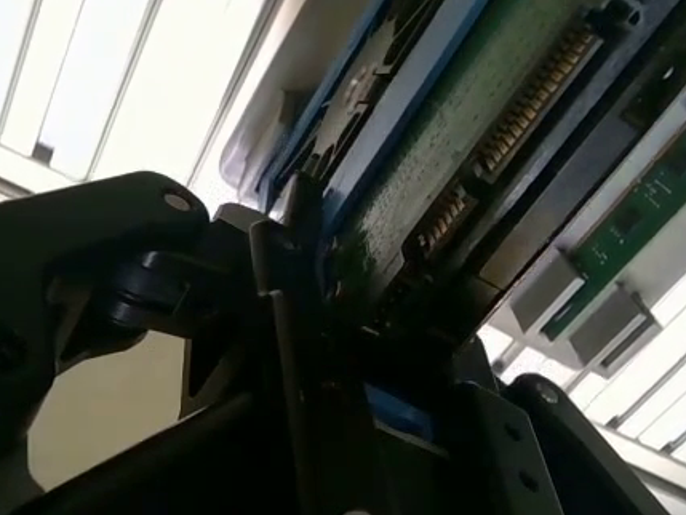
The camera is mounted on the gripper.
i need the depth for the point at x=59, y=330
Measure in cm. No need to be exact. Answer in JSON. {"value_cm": 9}
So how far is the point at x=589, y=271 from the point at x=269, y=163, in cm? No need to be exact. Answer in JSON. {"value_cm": 14}
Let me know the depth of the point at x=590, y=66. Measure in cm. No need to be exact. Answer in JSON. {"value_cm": 9}
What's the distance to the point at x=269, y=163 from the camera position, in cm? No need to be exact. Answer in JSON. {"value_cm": 24}
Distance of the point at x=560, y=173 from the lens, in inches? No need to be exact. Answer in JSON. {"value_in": 4}
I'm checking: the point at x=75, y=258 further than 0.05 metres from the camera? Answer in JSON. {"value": true}
